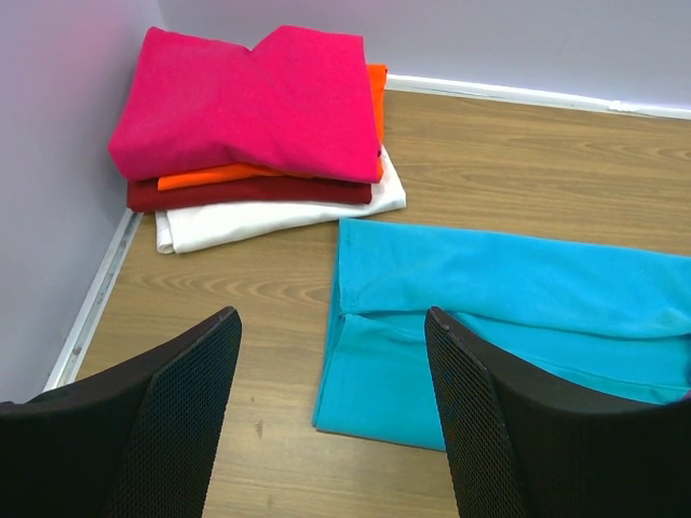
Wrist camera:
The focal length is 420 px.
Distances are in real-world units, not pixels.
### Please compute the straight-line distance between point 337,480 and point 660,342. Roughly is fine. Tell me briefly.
The estimated distance from point 660,342 to point 337,480 is 0.33 m.

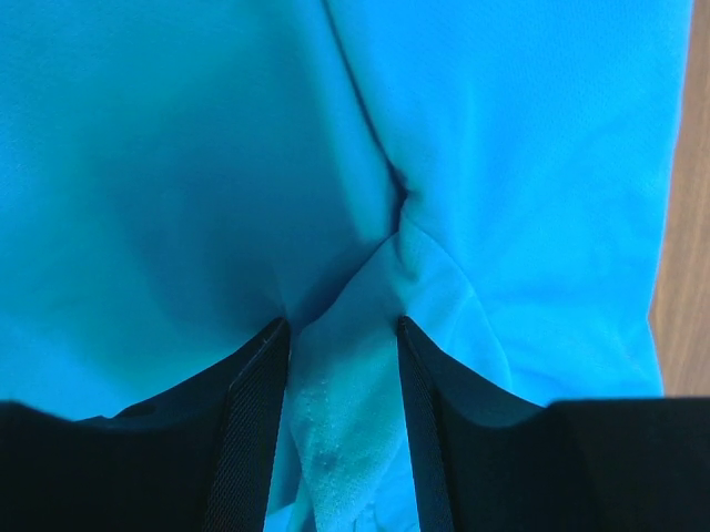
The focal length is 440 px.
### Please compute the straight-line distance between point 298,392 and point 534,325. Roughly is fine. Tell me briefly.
The estimated distance from point 534,325 to point 298,392 is 0.10 m.

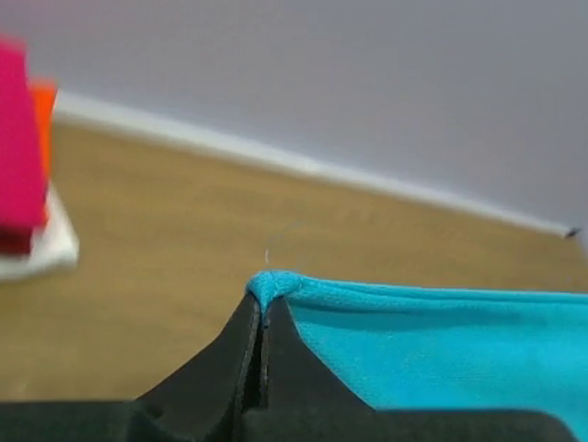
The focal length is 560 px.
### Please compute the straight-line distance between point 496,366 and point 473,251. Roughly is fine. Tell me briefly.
The estimated distance from point 473,251 to point 496,366 is 0.59 m.

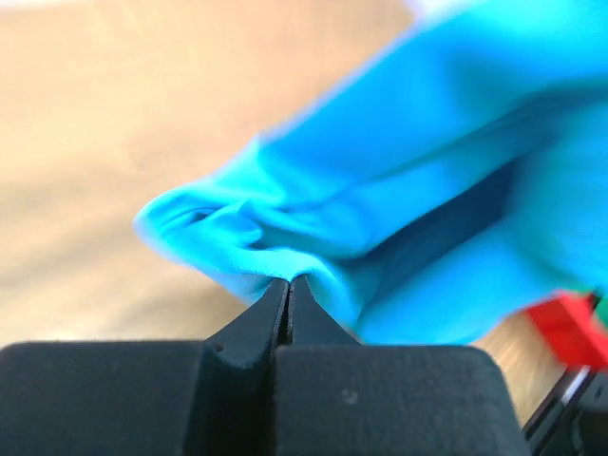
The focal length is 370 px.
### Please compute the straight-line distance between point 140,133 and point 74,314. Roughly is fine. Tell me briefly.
The estimated distance from point 74,314 to point 140,133 is 0.20 m.

